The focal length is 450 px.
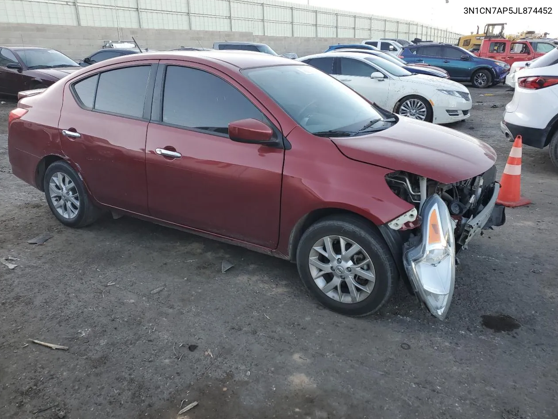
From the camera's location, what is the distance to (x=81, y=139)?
4220mm

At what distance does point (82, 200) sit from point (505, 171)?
15.5 ft

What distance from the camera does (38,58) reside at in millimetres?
12178

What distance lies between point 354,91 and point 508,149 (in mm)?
5148

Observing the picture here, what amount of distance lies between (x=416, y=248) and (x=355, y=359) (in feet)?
2.63

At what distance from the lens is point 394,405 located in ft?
8.07

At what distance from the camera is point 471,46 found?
2807 centimetres

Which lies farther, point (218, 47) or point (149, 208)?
point (218, 47)

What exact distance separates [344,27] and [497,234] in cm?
4526

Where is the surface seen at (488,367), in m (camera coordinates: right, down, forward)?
(1.26, 0.95, 2.73)

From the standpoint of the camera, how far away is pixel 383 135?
349 centimetres

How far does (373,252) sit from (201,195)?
1.46 metres

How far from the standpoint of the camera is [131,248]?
4.36 meters

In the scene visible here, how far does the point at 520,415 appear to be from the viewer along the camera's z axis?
237 centimetres

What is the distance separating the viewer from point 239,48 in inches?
746

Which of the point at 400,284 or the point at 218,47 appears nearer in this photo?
the point at 400,284

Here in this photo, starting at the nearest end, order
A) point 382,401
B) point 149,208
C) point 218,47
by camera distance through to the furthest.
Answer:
1. point 382,401
2. point 149,208
3. point 218,47

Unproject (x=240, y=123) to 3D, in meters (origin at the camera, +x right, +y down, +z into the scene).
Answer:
(-0.27, -0.61, 3.21)

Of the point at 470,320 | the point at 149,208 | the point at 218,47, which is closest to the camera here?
the point at 470,320

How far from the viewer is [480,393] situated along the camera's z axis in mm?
2524

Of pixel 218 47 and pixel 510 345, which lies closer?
pixel 510 345

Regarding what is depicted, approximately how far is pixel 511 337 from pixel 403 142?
1512 mm

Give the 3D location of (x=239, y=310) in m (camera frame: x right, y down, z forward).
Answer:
(-0.29, 0.74, 3.34)
